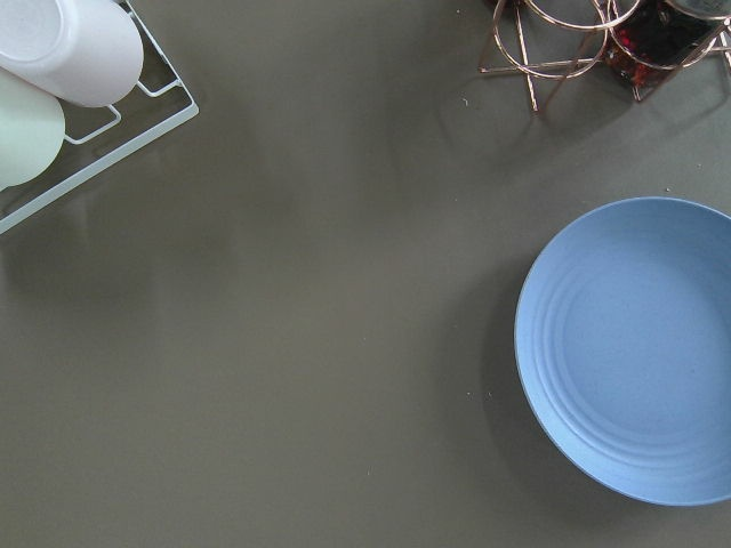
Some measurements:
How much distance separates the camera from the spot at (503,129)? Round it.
About 45 cm from the camera.
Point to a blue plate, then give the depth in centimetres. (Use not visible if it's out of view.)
(634,354), 41 cm
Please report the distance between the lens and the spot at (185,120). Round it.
The camera is 44 cm from the spot at (185,120).
